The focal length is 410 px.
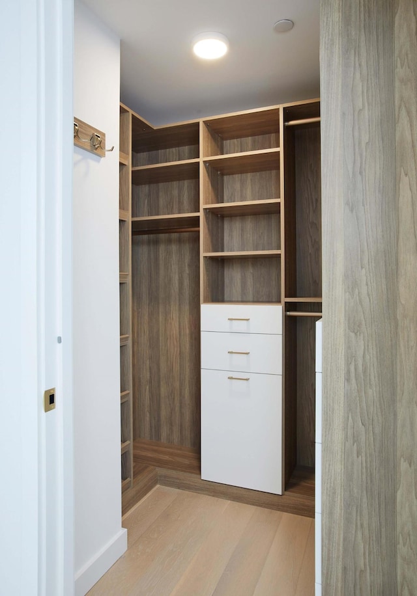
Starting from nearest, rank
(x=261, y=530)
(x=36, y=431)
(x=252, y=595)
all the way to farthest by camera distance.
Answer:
1. (x=36, y=431)
2. (x=252, y=595)
3. (x=261, y=530)

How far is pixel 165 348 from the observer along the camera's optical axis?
10.4 feet

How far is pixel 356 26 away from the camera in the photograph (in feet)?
3.67

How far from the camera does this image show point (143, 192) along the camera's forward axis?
322cm

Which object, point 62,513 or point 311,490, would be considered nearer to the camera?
point 62,513

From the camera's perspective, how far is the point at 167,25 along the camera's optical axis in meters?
1.94

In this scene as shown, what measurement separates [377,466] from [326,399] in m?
0.22

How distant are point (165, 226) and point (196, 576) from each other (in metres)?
2.22

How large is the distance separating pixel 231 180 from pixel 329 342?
207 cm

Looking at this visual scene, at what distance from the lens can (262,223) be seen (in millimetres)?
2875

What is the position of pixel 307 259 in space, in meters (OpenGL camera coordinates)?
(0.69, 0.27, -2.80)

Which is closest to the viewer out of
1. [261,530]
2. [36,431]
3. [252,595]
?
[36,431]

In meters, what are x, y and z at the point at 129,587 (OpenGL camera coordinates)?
(-0.35, -1.27, -1.78)

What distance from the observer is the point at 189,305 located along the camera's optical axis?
3080mm

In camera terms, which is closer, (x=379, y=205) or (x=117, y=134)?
(x=379, y=205)

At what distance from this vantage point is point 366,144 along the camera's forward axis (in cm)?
111

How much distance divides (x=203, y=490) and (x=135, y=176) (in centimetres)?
220

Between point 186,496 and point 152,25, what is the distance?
2.64 meters

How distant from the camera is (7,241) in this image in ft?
3.44

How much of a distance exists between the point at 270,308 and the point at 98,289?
1046 mm

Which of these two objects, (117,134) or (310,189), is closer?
(117,134)

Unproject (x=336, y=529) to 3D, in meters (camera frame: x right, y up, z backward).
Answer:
(0.36, -0.66, -1.15)

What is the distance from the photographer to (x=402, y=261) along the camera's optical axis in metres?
1.07
